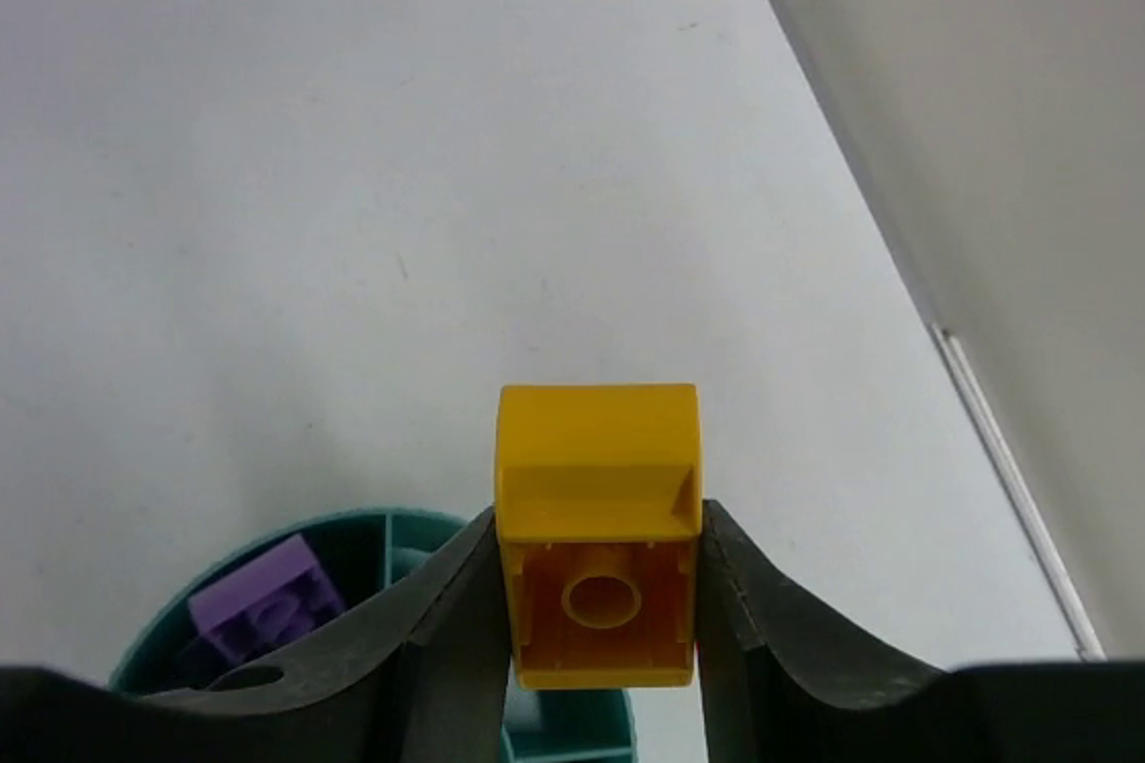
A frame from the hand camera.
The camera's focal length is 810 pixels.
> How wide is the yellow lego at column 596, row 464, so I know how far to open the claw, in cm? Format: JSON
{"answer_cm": 3.1}
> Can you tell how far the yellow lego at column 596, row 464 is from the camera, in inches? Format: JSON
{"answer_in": 4.9}
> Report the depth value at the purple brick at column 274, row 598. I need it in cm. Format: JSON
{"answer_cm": 21.1}
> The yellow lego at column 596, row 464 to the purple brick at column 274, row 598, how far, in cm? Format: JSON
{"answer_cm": 13.0}
